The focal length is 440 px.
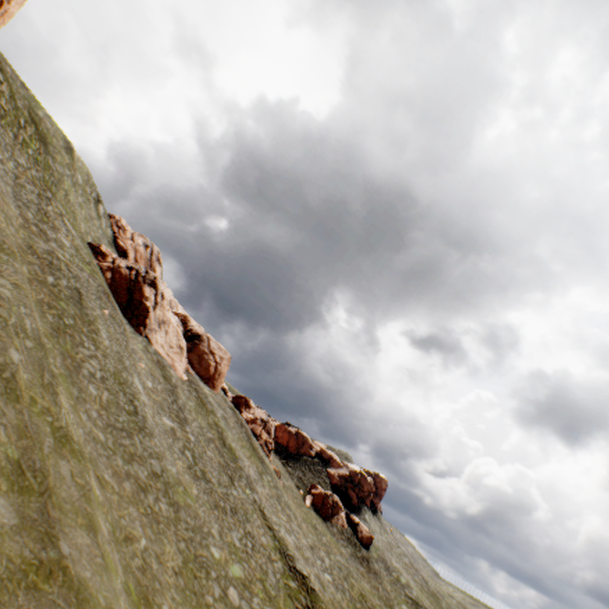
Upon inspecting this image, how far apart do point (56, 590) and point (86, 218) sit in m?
53.7

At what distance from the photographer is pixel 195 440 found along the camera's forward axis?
148ft

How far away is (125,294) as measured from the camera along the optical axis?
5205 cm

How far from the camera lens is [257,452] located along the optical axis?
59.6 metres

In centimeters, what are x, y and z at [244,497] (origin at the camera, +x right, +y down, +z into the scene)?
(-580, 1920, 4507)

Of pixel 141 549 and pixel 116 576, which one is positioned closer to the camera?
pixel 116 576

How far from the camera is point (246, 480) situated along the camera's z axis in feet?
160

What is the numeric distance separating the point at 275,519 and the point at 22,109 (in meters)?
51.3

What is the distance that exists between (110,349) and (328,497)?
48007 mm

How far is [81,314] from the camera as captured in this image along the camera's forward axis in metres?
37.4

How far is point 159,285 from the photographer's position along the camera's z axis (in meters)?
56.8

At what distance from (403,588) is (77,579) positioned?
225 ft

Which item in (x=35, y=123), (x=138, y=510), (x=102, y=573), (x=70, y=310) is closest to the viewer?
(x=102, y=573)

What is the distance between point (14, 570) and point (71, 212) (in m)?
46.4

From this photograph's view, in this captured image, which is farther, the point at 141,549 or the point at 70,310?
the point at 70,310

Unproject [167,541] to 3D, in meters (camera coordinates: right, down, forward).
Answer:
(-8.56, 15.12, 29.33)

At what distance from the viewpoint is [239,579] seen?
34235 mm

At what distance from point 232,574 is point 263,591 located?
13.2 feet

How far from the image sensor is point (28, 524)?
15755mm

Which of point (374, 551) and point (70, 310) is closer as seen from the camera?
point (70, 310)

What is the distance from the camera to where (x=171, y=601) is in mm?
25539

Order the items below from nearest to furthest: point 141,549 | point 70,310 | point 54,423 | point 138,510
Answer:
point 54,423, point 141,549, point 138,510, point 70,310

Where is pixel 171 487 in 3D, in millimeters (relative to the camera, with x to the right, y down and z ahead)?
(-9620, 13527, 34008)
